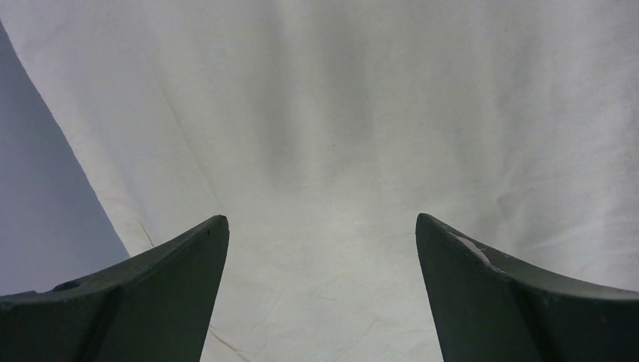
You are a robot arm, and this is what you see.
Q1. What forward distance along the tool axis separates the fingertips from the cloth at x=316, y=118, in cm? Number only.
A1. 7.4

